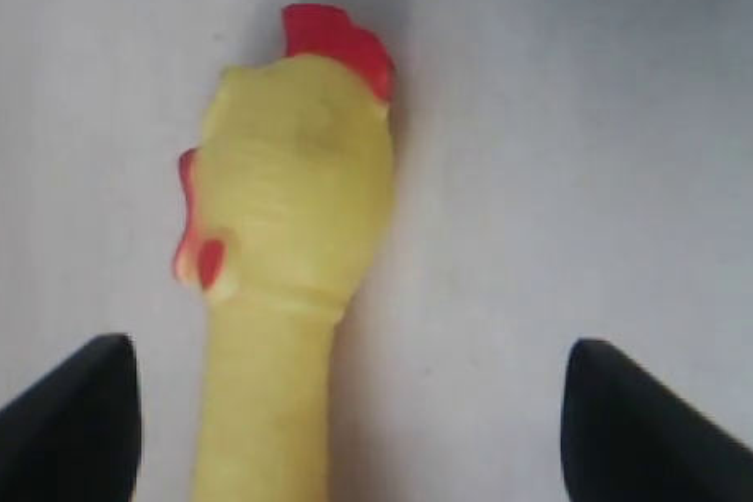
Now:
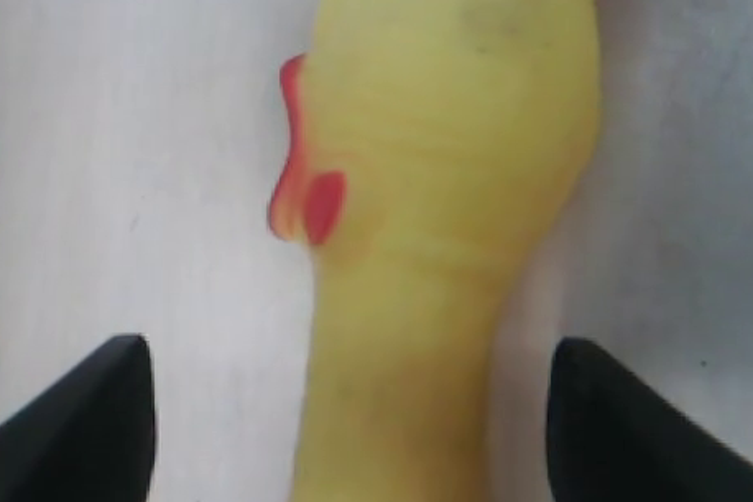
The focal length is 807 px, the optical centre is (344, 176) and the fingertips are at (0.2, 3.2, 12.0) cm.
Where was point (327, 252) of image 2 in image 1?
[214, 294]
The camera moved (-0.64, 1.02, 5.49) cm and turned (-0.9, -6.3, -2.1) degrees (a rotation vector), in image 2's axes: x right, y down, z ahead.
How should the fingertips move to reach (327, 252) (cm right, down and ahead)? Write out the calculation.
Same point in image 1: (214, 294)
Lens distortion: small
Corrected for the turn = (214, 294) rotated by (0.9, 6.3, 2.1) degrees = (300, 277)
Parallax in x = 300 - 327 = -27 px
Pixels from centre = 300 - 344 = -44 px
Depth = (focal length · move right - pixels from centre · move ahead) / parallax = (807 · (-0.64) - (-44) · 5.49) / (-27) = (-516.48 - (-241.56)) / (-27) = -274.92 / (-27) = 10.2 cm
Right of the camera = (x - centre x) · depth / focal length = (327 - 344) · 10.2 / 807 = -0.2 cm
Down from the camera = (y - centre y) · depth / focal length = (252 - 176) · 10.2 / 807 = 1.0 cm
Offset = (right, down, depth) - fingertips = (-0.2, 1.0, 10.2) - (0.2, 3.2, 12.0) = (-0.4, -2.2, -1.8) cm
If I closed now, would that point be between the fingertips? no
